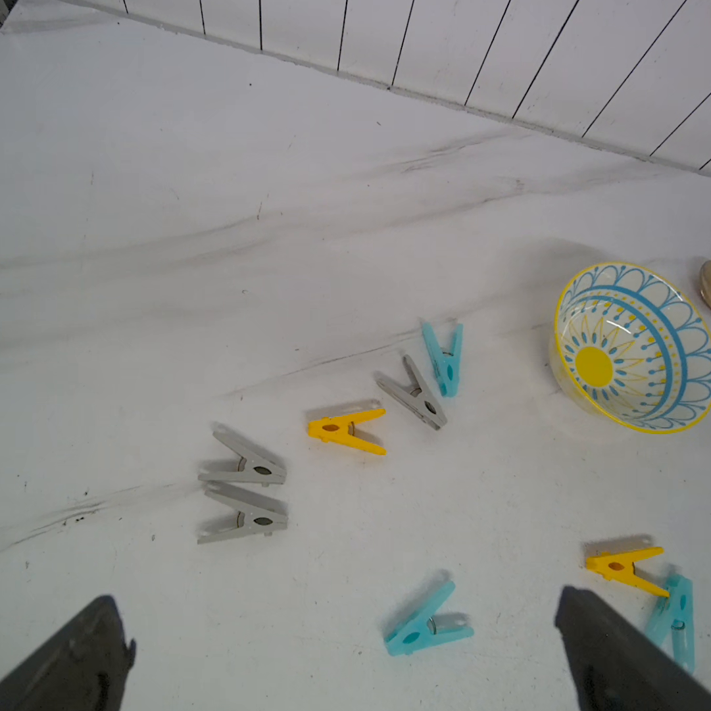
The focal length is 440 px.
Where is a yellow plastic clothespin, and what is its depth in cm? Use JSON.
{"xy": [333, 430], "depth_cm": 31.1}
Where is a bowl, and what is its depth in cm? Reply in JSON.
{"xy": [632, 345], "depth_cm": 35.3}
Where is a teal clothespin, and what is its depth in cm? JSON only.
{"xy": [443, 359], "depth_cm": 33.5}
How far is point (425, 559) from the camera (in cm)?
29.5
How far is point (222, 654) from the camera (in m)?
0.26
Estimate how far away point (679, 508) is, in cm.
33.1
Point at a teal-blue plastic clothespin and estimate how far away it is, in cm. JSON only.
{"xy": [417, 633], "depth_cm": 27.3}
